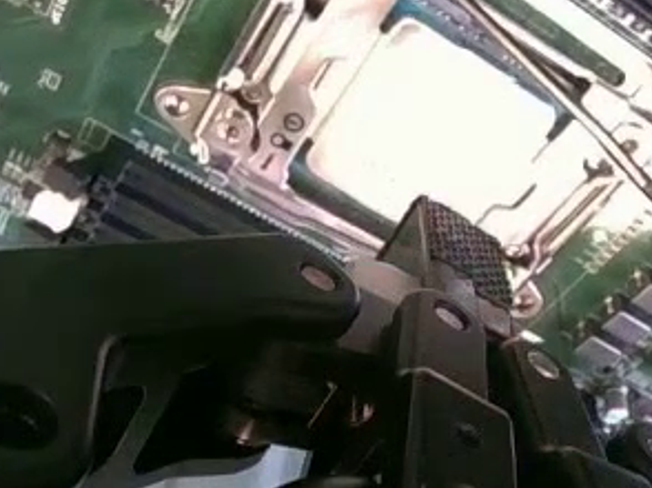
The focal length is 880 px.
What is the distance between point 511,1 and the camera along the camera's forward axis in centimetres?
16.7

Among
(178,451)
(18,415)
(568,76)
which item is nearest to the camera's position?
(18,415)

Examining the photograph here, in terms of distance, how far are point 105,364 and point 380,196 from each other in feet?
0.38

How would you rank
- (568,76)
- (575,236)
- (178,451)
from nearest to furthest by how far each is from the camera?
(178,451) → (568,76) → (575,236)

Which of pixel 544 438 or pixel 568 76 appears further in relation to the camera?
pixel 568 76

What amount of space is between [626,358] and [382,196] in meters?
0.08

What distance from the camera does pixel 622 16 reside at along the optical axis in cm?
16.6

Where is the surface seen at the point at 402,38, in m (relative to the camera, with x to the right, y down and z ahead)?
(0.015, -0.039, 0.170)

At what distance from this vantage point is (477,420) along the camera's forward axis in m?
0.09

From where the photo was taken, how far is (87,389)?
7.8 cm

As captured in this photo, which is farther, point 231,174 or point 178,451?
point 231,174

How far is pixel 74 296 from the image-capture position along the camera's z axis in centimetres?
8.8

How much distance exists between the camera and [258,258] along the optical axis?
4.29 inches

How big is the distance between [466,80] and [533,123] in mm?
16

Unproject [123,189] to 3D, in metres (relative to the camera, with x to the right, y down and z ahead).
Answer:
(-0.046, -0.012, 0.205)

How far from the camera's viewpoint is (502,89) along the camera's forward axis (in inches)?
6.79

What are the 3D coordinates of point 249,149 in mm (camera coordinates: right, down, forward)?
(-16, -20, 193)

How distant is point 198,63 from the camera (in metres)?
0.19

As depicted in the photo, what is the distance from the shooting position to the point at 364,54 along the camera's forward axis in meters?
0.17

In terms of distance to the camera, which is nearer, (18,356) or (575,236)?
(18,356)

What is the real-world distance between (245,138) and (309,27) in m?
0.03

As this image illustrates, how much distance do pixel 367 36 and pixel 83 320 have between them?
10.2cm
